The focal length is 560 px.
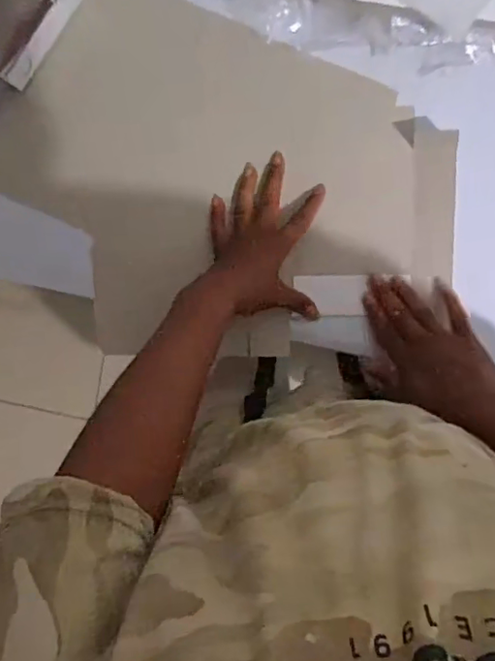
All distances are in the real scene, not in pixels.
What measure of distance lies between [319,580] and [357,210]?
0.40 meters

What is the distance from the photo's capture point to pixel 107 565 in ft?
0.92

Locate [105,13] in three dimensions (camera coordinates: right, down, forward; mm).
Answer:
(-129, -289, 518)

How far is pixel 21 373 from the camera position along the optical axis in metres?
1.34

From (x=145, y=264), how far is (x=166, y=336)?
0.14 meters

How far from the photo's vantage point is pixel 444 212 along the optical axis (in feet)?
1.75

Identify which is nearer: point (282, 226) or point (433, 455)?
point (433, 455)

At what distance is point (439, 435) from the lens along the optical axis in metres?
0.35

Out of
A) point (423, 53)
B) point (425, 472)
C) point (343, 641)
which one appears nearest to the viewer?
point (343, 641)

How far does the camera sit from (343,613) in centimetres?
20.4

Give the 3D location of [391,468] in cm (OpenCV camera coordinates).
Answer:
(7.6, 7.3, 29.1)

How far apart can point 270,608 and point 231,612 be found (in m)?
0.02

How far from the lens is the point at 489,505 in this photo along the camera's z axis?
28.3 centimetres

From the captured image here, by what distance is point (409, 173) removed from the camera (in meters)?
0.53

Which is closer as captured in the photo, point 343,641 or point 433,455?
point 343,641

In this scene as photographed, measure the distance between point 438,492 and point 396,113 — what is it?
38.3 centimetres

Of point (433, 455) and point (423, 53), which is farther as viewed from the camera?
point (423, 53)

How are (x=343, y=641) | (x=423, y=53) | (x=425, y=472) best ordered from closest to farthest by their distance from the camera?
(x=343, y=641) → (x=425, y=472) → (x=423, y=53)

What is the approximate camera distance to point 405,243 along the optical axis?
0.54 meters

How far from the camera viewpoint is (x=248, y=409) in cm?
52.8

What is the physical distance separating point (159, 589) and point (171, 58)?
0.47m

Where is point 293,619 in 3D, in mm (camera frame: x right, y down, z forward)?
(17, 104, 199)

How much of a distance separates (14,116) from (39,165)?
49mm
